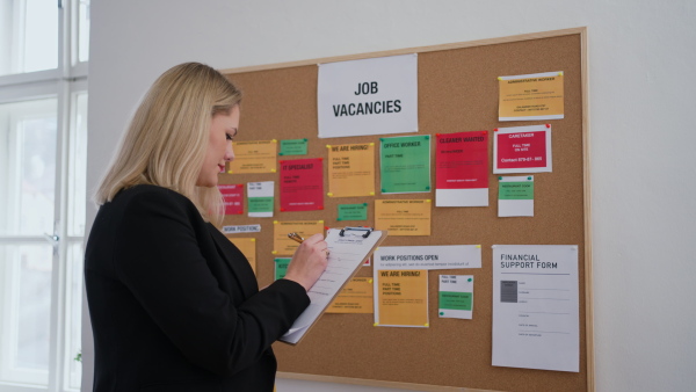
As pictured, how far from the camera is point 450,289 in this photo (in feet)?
6.05

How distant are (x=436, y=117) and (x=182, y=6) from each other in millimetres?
1185

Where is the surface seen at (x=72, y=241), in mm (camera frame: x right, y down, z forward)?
(-1318, 219, 2715)

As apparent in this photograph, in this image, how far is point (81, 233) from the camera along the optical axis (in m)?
2.72

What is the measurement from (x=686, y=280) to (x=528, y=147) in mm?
582

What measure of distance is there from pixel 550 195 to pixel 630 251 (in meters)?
0.28

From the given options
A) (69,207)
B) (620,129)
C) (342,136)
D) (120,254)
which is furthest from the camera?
(69,207)

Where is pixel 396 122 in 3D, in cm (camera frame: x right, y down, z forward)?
(16, -25, 194)

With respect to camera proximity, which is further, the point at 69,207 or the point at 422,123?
the point at 69,207

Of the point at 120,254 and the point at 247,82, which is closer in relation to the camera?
the point at 120,254

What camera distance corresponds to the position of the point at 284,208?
208 centimetres

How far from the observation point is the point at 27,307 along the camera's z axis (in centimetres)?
288

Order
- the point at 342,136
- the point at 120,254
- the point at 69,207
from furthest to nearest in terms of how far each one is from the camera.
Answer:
the point at 69,207 → the point at 342,136 → the point at 120,254

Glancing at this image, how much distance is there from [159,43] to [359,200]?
3.66 ft

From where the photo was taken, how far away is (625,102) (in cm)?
171

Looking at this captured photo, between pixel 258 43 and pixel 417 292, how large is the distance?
112 centimetres

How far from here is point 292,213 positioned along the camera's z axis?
2072 millimetres

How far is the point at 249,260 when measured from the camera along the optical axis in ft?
6.94

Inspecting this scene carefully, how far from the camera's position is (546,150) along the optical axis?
1.75 meters

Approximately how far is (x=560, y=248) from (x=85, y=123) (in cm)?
228

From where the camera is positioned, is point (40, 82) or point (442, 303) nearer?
point (442, 303)

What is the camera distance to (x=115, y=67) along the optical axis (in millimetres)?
2430

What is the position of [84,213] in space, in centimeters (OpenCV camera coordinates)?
(-127, 9, 273)
